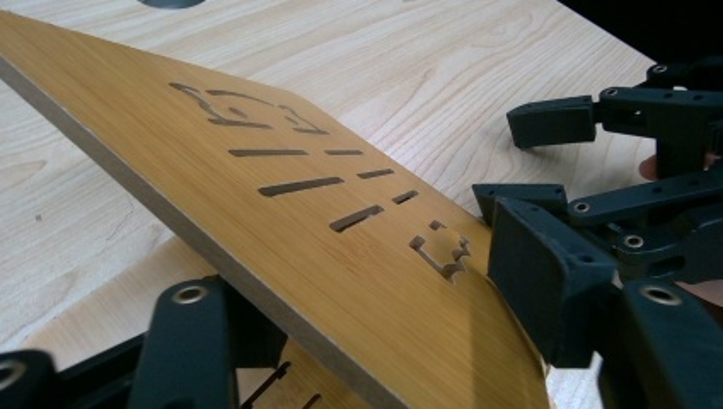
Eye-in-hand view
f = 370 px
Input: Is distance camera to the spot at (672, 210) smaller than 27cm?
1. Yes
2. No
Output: 1.
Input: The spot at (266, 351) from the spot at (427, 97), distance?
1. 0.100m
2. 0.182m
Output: 2.
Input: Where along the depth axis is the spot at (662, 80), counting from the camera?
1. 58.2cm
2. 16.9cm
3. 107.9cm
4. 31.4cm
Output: 2.
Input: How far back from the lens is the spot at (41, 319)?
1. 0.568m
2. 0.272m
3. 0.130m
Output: 3.
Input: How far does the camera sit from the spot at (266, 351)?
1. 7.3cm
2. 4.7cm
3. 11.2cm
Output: 1.
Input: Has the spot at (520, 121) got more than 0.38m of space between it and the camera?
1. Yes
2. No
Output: 2.
